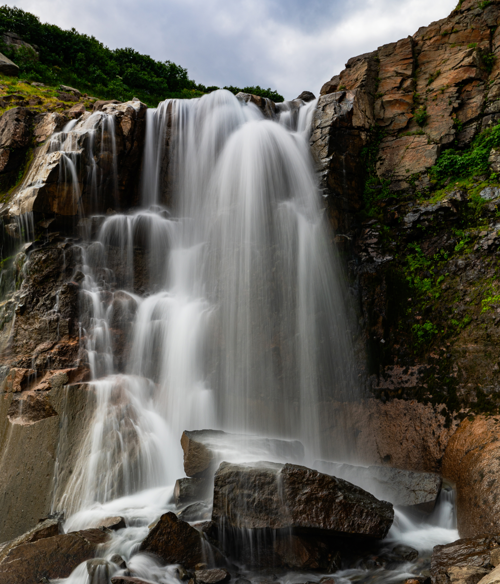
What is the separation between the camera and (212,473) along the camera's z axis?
705 cm

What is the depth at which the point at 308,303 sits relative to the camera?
34.4 ft

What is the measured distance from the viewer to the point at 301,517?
18.2ft

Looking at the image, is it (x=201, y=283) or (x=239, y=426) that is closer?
(x=239, y=426)

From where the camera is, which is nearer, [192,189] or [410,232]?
[410,232]

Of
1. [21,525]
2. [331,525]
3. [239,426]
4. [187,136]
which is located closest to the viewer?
[331,525]

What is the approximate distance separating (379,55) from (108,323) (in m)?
14.3

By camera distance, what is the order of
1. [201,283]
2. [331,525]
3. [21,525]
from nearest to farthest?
[331,525] → [21,525] → [201,283]

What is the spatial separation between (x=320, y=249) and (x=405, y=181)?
3849mm

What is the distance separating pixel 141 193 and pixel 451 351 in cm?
1068

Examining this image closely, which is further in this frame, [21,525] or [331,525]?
[21,525]

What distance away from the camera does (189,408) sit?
9.49 metres

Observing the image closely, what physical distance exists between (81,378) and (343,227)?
8.51 meters

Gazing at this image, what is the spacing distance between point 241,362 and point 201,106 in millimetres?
9721

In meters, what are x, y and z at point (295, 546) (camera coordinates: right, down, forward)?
(0.67, 3.71, 5.59)

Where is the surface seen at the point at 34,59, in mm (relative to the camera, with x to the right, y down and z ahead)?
(-13651, -14715, 24266)

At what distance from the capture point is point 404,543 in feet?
19.9

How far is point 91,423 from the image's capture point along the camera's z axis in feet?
27.2

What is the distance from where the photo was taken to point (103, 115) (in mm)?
12438

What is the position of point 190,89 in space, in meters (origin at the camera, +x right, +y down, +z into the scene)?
(-4.49, -15.20, 28.83)

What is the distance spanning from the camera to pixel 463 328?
348 inches

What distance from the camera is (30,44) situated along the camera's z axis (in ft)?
83.3

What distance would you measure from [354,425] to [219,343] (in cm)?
396
